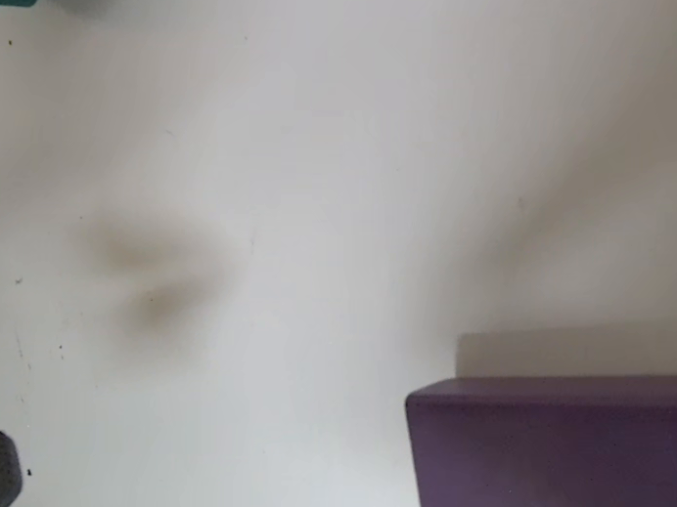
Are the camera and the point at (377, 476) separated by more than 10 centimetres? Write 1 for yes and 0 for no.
1

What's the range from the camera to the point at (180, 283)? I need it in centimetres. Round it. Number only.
23

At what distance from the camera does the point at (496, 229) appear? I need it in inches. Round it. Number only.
5

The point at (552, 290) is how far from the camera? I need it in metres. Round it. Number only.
0.12

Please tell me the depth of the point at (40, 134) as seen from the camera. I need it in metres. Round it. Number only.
0.32

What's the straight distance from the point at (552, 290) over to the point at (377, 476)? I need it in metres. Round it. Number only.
0.07

